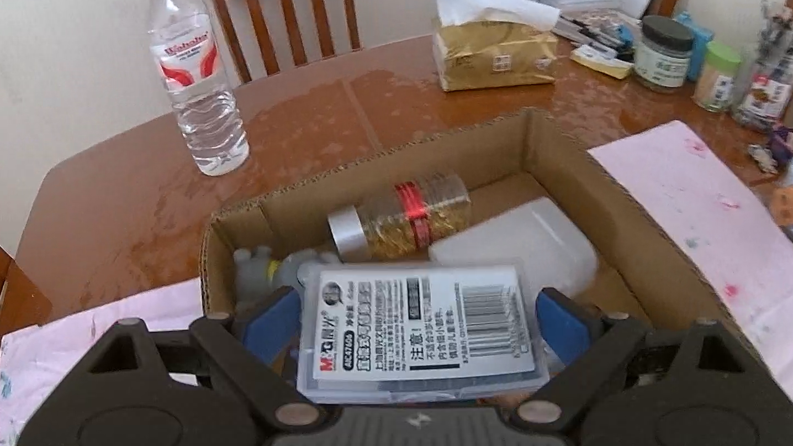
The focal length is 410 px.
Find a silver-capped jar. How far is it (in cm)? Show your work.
Position in the image: (401, 214)
Edge pixels: (335, 244), (468, 194)
Apparent span = sqrt((468 - 335)^2 + (244 - 194)^2) = 142 px
True span: about 9.1 cm
Distance from the camera = focal length * true span / apparent span = 410 * 9.1 / 142 = 26.3 cm
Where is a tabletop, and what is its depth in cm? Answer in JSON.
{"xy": [120, 189], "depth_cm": 38.4}
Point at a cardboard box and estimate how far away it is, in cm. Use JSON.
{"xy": [613, 189], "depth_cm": 23.8}
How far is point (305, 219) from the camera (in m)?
0.280
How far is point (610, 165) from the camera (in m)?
0.351
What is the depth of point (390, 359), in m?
0.132
